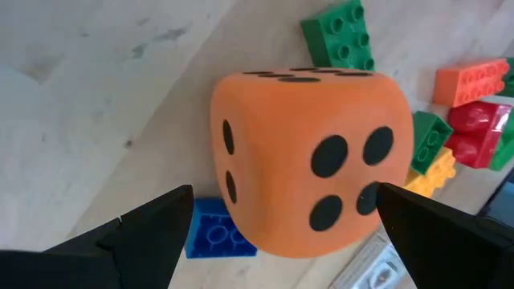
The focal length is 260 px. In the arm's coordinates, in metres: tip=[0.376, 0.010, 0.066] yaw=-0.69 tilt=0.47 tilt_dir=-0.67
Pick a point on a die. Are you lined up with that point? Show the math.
Die: pixel (309, 160)
Going straight down, the gripper lands at: (283, 192)
Offset right in the picture ~ 0.003 m
Offset up in the picture ~ 0.018 m
Picture right, in the arm's axes = (cos(yaw), sin(yaw)) = (cos(-0.69), sin(-0.69)) = (0.771, -0.637)
Picture up, in the arm's axes = (-sin(yaw), cos(yaw)) = (0.637, 0.771)
Move = offset right * picture right + offset up * picture up = 0.003 * (0.771, -0.637) + 0.018 * (0.637, 0.771) = (0.014, 0.012) m
Goal = tip + move = (0.376, 0.010) + (0.014, 0.012) = (0.390, 0.022) m
Length of the move = sqrt(0.014**2 + 0.012**2) = 0.018 m
Lined up (within 0.02 m)? 0.018 < 0.02, so yes
